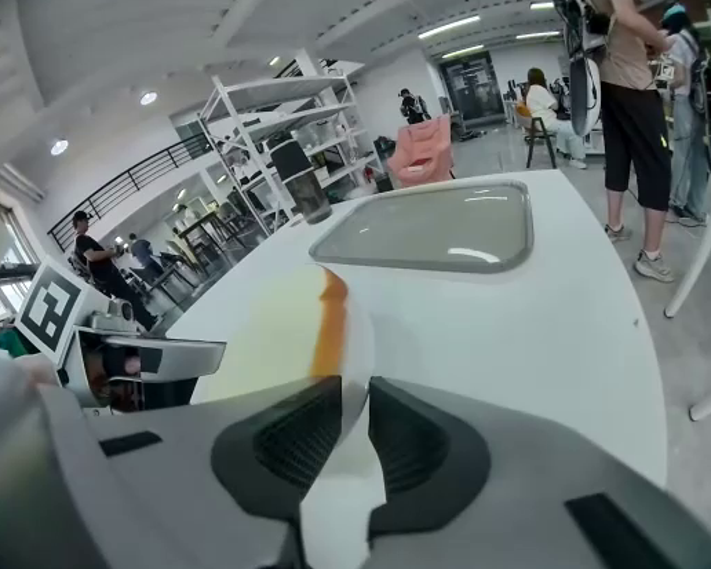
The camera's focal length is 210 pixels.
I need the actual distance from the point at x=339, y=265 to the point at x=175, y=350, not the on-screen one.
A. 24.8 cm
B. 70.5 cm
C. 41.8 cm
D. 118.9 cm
A
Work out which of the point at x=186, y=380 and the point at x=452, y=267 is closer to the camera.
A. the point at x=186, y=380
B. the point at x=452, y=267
A
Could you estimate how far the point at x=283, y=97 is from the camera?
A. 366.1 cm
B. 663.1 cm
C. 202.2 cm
C
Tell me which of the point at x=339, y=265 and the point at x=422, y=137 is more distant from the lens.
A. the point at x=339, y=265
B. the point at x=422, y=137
B
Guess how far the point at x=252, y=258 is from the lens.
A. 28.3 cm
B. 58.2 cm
B
